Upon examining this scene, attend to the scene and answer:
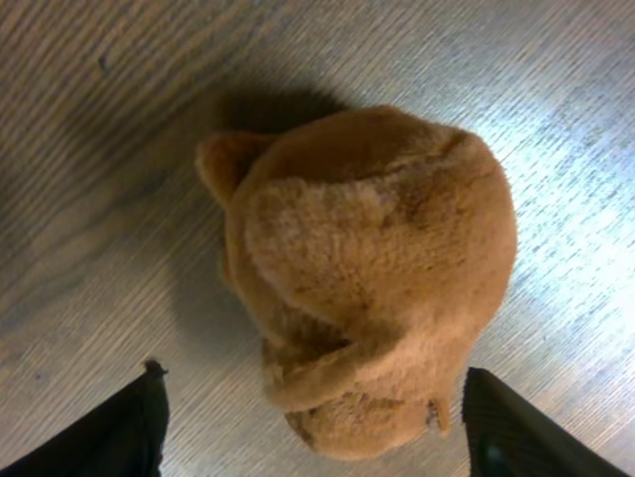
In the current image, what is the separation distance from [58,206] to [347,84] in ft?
0.374

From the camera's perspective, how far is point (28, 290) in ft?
0.530

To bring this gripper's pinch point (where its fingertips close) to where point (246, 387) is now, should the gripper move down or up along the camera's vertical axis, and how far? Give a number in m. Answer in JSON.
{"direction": "down", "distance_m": 0.034}

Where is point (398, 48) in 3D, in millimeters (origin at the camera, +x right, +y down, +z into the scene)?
(29, -68, 155)

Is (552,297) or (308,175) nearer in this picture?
(308,175)

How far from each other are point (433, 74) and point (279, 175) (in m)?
0.090

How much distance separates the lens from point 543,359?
0.732 feet

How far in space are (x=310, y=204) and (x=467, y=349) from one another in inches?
2.80

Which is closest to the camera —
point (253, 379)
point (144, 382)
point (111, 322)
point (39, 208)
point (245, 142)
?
point (144, 382)

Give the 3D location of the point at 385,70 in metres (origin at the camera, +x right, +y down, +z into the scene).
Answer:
(0.025, -0.061, 0.157)

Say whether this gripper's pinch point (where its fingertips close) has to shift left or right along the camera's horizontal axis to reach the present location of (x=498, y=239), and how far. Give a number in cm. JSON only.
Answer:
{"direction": "right", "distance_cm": 4.8}

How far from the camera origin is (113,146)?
14.9 centimetres

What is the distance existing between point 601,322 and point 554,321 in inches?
1.08

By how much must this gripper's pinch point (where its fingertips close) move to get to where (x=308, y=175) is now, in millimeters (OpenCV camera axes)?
(1, -49, 7)

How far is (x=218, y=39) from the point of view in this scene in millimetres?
143

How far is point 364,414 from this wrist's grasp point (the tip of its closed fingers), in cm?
4.1

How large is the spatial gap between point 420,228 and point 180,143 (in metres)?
0.097

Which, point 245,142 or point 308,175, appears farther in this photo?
point 245,142

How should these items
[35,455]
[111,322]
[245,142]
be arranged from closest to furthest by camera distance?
[35,455]
[245,142]
[111,322]

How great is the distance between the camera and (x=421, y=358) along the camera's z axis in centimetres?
11.7

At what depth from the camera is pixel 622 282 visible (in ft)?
0.702

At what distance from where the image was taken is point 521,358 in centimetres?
22.0

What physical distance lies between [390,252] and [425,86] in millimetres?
93

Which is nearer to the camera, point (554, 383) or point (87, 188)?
point (87, 188)

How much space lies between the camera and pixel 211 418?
0.198m

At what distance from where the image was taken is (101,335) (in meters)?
0.174

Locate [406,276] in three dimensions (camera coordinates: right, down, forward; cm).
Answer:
(2.0, 0.8, 9.8)
